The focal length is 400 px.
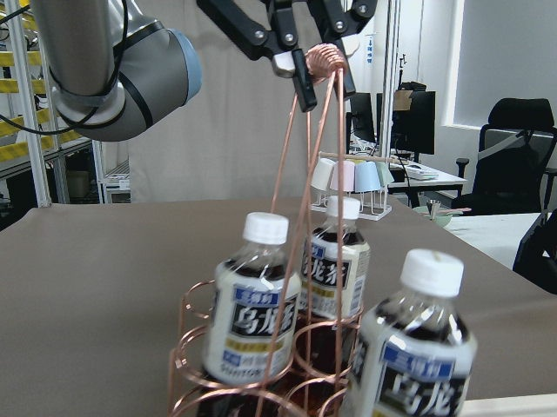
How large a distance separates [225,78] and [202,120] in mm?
225

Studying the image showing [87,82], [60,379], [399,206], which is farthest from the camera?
[399,206]

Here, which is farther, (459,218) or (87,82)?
(459,218)

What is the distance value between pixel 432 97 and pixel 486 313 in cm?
161.8

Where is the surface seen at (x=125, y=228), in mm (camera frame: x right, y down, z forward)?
(-427, 58, 1116)

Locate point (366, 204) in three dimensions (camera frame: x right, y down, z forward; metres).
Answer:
(0.280, -0.009, 1.292)

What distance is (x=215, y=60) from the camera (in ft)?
6.112

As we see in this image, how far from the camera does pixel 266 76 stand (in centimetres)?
191.0

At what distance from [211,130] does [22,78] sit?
0.866m

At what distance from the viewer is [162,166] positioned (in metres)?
1.935

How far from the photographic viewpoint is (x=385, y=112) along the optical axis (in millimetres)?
1387

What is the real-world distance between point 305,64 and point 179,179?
1.664 meters

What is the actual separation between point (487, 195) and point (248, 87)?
2.154 meters

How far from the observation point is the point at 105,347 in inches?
22.94

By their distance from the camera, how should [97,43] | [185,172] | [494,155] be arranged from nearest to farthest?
1. [97,43]
2. [185,172]
3. [494,155]

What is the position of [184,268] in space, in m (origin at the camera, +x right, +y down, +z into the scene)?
(-0.202, 0.131, 0.850)

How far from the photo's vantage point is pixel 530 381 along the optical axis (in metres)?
0.510

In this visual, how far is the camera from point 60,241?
3.344 feet

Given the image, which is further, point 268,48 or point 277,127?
point 277,127

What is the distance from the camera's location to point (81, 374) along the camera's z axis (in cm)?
52.7

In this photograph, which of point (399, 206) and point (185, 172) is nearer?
point (399, 206)

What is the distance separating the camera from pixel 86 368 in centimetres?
53.8

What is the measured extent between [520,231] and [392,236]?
2.054 feet
